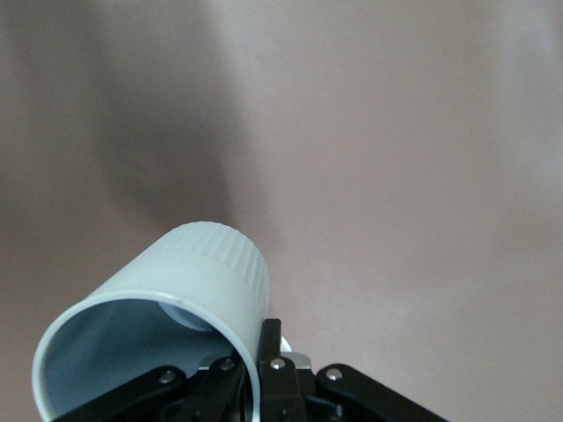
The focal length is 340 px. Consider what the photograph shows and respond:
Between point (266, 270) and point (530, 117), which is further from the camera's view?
point (530, 117)

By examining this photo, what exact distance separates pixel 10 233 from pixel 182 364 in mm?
224

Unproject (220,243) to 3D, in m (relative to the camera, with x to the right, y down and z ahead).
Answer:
(-0.031, 0.015, 0.165)

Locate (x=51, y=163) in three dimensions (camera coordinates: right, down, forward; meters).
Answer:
(-0.206, -0.044, 0.299)

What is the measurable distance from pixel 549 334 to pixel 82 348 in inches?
15.50

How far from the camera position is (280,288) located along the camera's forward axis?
312mm

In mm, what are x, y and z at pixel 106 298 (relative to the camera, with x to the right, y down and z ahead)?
(-62, 30, 118)

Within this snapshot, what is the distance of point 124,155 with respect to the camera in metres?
0.302

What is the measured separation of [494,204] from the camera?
31.3 cm

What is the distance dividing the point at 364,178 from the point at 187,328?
19.5cm

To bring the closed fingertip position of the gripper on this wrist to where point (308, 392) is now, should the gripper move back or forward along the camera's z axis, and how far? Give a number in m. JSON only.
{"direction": "back", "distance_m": 0.056}

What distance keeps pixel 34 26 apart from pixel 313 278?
0.332 m

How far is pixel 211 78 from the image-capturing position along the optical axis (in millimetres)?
303

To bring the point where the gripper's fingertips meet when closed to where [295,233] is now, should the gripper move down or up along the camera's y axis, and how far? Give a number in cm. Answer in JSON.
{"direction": "up", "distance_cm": 4.1}

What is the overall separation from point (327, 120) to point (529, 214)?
20.7cm

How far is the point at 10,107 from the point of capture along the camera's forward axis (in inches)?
11.65

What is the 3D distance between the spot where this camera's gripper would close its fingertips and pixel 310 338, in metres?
0.165

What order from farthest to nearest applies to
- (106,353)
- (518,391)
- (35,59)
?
(518,391)
(35,59)
(106,353)

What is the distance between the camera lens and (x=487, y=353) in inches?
12.75

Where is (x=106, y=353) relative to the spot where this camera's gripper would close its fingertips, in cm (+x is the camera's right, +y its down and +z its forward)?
(-7.8, 1.1, 0.5)

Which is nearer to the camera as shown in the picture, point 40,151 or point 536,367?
point 40,151

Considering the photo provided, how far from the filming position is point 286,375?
0.111m

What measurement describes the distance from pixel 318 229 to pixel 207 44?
193mm

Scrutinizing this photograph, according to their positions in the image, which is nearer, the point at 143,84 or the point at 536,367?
the point at 143,84

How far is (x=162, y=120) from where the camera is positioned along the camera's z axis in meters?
0.302

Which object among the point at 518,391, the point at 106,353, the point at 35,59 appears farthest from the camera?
the point at 518,391

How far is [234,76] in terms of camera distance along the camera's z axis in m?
0.304
